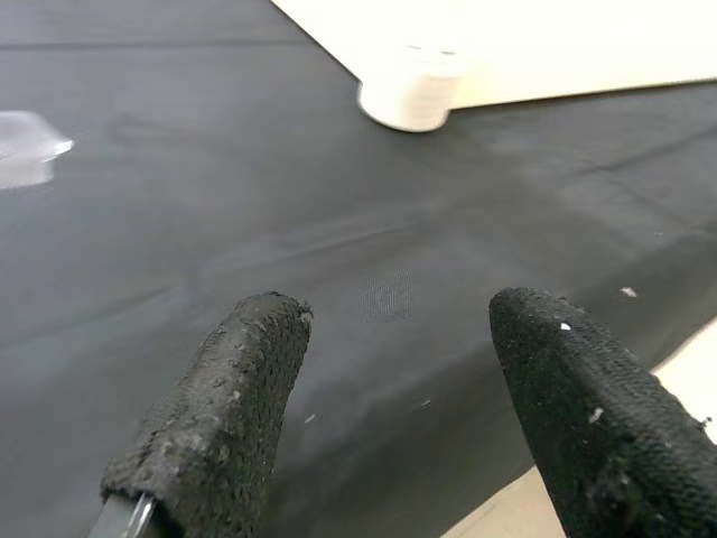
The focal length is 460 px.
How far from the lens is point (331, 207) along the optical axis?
21.8cm

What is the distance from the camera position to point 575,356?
7.0cm

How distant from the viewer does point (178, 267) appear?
0.172 meters

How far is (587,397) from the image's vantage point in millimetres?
65

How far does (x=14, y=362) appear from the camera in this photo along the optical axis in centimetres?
13.4

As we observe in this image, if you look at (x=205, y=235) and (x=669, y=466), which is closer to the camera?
(x=669, y=466)

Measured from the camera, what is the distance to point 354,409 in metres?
0.148

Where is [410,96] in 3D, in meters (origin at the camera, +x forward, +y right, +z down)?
(0.268, 0.026, -0.102)

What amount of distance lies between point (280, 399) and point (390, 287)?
0.366ft

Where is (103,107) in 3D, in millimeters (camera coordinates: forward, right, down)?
(237, -137, -86)

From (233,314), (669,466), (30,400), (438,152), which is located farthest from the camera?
(438,152)

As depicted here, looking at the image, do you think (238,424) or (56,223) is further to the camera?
(56,223)

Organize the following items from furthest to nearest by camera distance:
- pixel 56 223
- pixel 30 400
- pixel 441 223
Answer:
1. pixel 441 223
2. pixel 56 223
3. pixel 30 400

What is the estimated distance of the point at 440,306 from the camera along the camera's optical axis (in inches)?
7.40

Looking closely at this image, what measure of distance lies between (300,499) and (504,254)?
5.73 inches

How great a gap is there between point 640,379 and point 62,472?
133mm

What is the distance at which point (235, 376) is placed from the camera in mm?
65

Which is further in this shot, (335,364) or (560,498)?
(335,364)

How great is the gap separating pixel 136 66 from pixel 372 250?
0.646 ft

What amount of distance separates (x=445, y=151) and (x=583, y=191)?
0.292ft

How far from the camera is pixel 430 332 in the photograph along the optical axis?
6.97 inches

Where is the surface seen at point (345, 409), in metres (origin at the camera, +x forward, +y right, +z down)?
(0.147, -0.007, 0.045)

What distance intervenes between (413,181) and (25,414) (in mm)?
195
